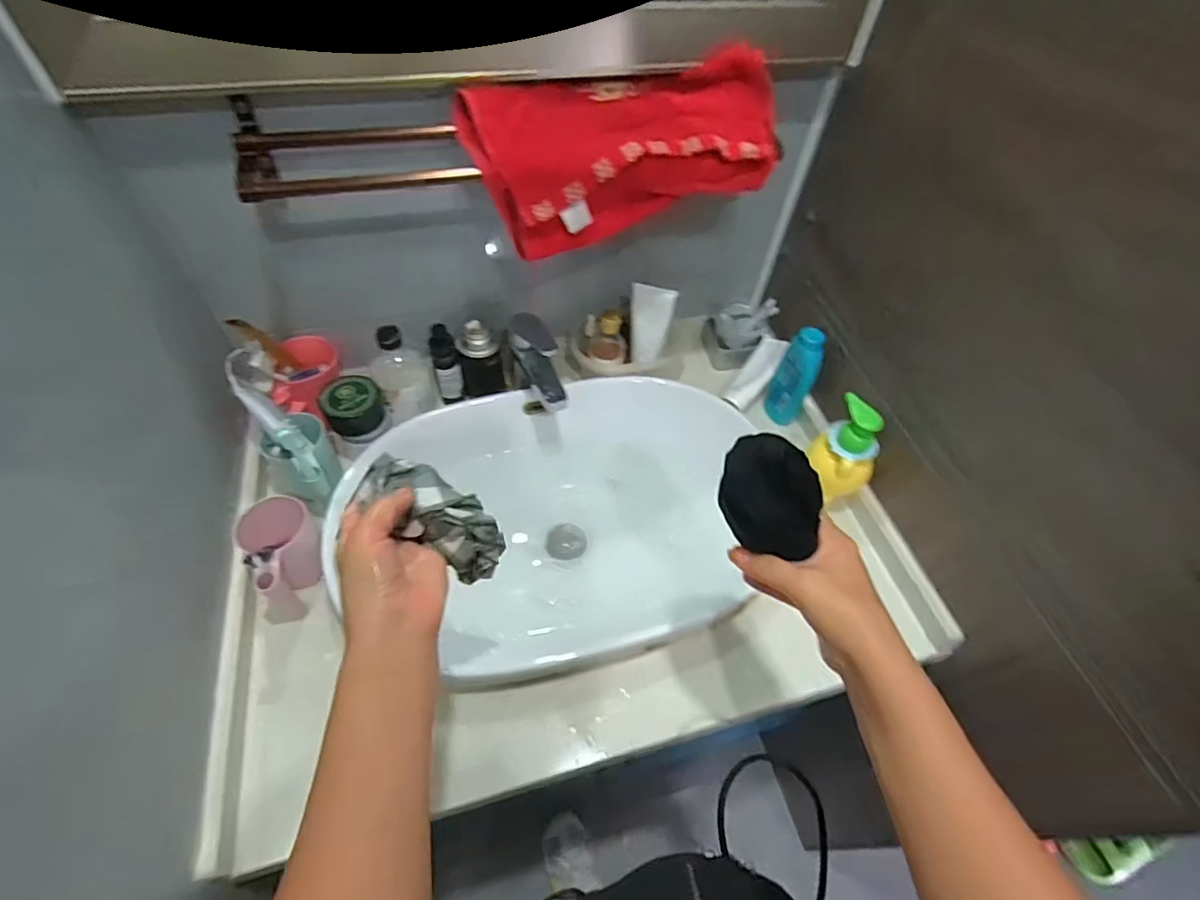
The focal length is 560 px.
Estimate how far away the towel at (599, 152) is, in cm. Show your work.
Edge pixels: (463, 148), (774, 98)
Real span ≈ 34.0 cm
Apparent span = sqrt((774 - 463)^2 + (148 - 98)^2) = 315 px
Distance from the camera = focal length * real span / apparent span = 560 * 34.0 / 315 = 60.4 cm
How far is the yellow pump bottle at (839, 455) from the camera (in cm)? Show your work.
Edge pixels: (881, 415), (823, 500)
Real span ≈ 13.5 cm
Apparent span = sqrt((881 - 823)^2 + (500 - 415)^2) = 103 px
Distance from the camera = focal length * real span / apparent span = 560 * 13.5 / 103 = 73.4 cm
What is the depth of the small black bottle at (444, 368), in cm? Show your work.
Edge pixels: (437, 323), (455, 402)
Real span ≈ 11.8 cm
Apparent span = sqrt((455 - 437)^2 + (402 - 323)^2) = 81 px
Distance from the camera = focal length * real span / apparent span = 560 * 11.8 / 81 = 81.6 cm
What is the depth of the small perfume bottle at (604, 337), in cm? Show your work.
Edge pixels: (610, 309), (610, 363)
Real span ≈ 8.1 cm
Apparent span = 363 - 309 = 54 px
Distance from the camera = focal length * real span / apparent span = 560 * 8.1 / 54 = 84.0 cm
